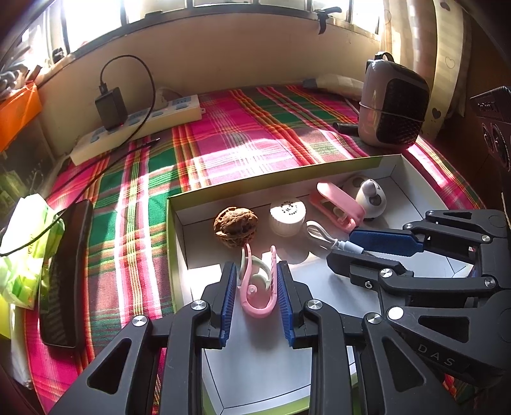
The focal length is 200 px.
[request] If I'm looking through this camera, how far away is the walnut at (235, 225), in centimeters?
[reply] 12.8 cm
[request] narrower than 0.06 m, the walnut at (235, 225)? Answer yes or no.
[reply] Yes
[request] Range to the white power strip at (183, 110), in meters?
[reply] 0.258 m
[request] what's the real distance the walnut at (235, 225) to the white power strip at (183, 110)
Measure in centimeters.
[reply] 23.6 cm
